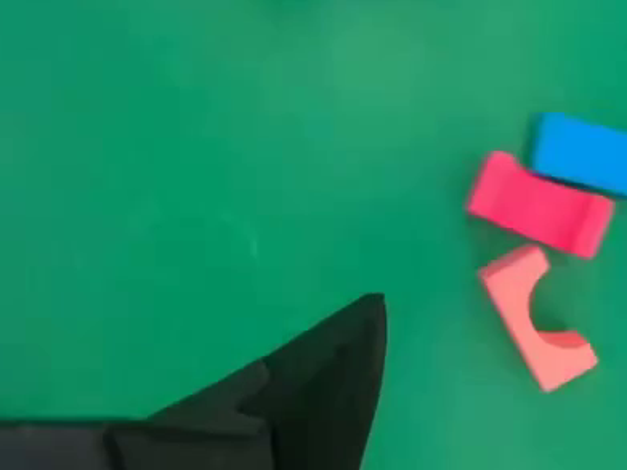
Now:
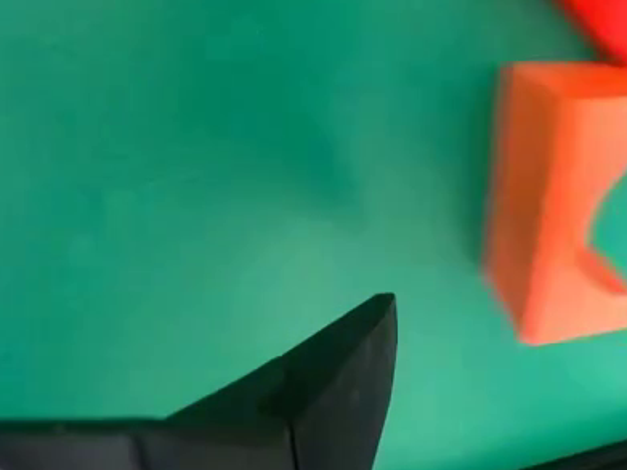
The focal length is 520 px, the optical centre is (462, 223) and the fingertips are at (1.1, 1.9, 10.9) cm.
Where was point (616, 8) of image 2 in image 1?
[511, 218]
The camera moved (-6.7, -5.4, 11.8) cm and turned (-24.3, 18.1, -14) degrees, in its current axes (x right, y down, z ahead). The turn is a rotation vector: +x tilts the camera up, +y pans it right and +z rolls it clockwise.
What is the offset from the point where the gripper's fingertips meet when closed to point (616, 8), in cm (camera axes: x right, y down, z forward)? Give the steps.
In image 1: (511, 218)
Lens distortion: small
Without the rotation = (511, 218) rotated by (24.3, -18.1, 14) degrees = (370, -28)
Shift in x = 370 − 616 = -246 px
Pixels from centre = 370 − 462 = -92 px
Depth = (focal length × move right − pixels from centre × move ahead) / shift = (520 × (-6.7) − (-92) × 11.8) / (-246) = (-3484 − (-1085.6)) / (-246) = -2398.4 / (-246) = 9.7 cm
Right of the camera = (x − centre x) × depth / focal length = (616 − 462) × 9.7 / 520 = 2.9 cm
Down from the camera = (y − centre y) × depth / focal length = (8 − 223) × 9.7 / 520 = -4.0 cm
From the fingertips = (right, down, depth) − fingertips = (2.9, -4.0, 9.7) − (1.1, 1.9, 10.9) = (1.8, -5.9, -1.2) cm
Between the fingers? no
